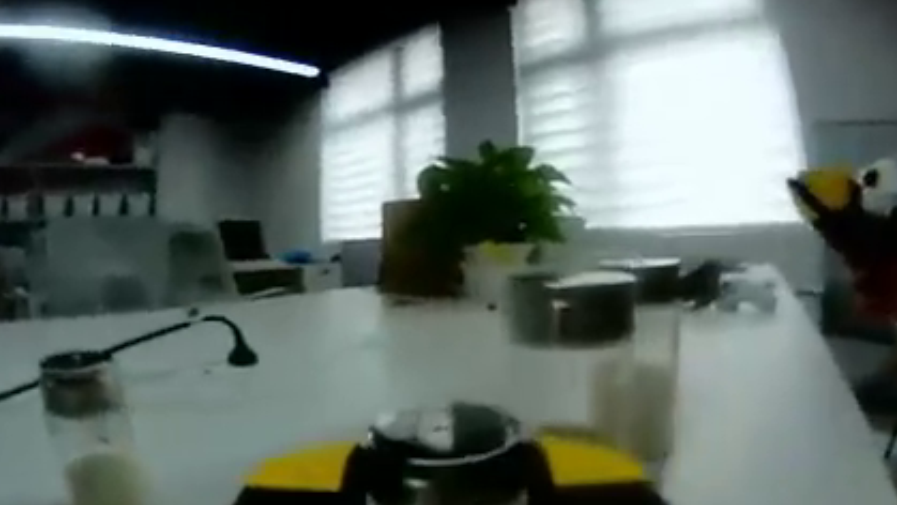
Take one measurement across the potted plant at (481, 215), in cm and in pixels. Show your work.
Physical size ~ 31.7 cm
Endpoints: (439, 254), (535, 165)
Apparent size = sqrt((535 - 439)**2 + (254 - 165)**2) = 131 px
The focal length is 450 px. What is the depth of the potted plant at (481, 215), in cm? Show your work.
Depth = focal length * physical size / apparent size = 450 * 31.7 / 131 = 108.9 cm
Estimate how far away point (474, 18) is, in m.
3.112
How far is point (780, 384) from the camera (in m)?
0.315
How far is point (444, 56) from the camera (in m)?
3.335
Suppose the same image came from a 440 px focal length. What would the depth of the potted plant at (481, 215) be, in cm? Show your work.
Depth = focal length * physical size / apparent size = 440 * 31.7 / 131 = 106.5 cm
